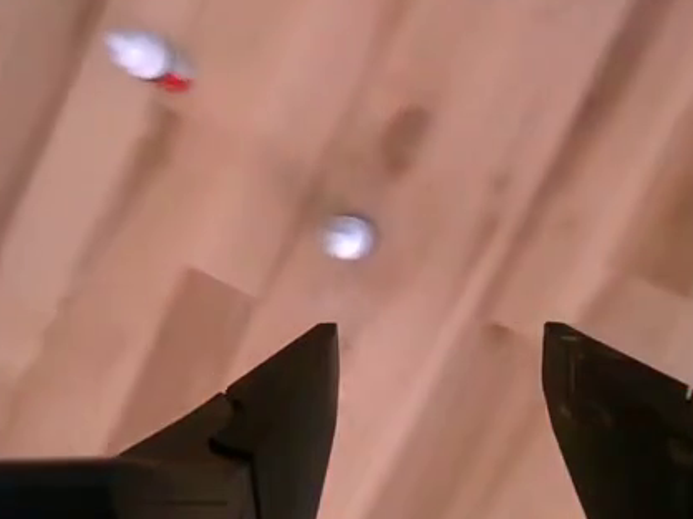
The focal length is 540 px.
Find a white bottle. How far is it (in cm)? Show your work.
Pixel: (347, 237)
Endpoints: (349, 214), (349, 259)
Size in the image = 259 - 214 = 45 px
Physical size ≈ 1.9 cm
Depth = focal length * physical size / size in the image = 540 * 1.9 / 45 = 22.8 cm
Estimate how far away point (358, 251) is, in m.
0.219
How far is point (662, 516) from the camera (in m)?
0.066
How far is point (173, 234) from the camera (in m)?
0.259
